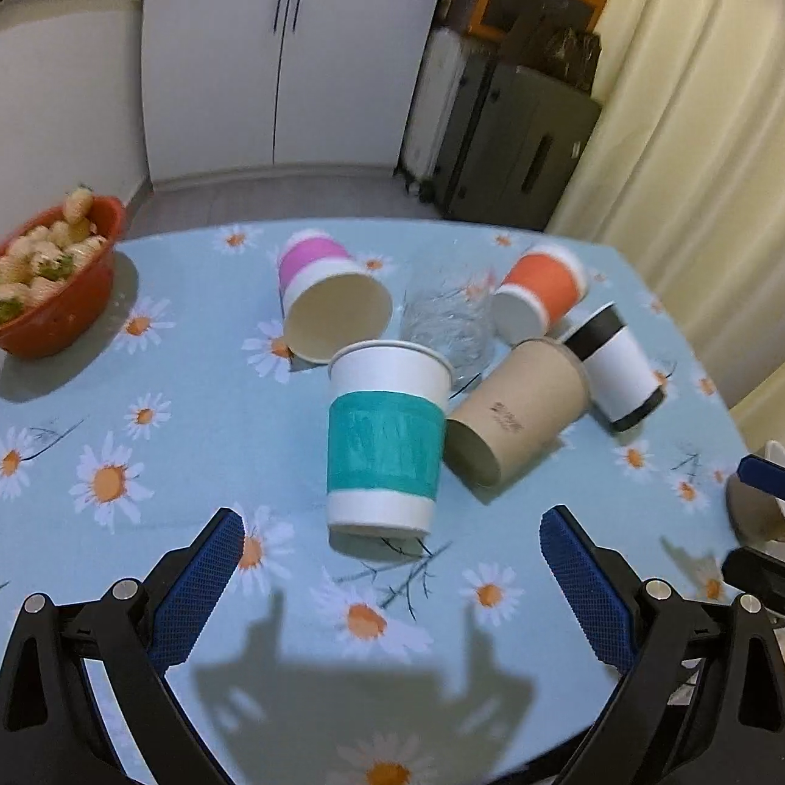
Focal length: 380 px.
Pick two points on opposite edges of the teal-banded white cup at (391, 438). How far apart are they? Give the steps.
Actual size: about 5.9 cm
Edges: (328, 434), (443, 443)
Apparent size = sqrt((443 - 328)^2 + (443 - 434)^2) = 115 px
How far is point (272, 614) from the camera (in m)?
0.174
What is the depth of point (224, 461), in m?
0.215
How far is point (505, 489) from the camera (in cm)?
24.2
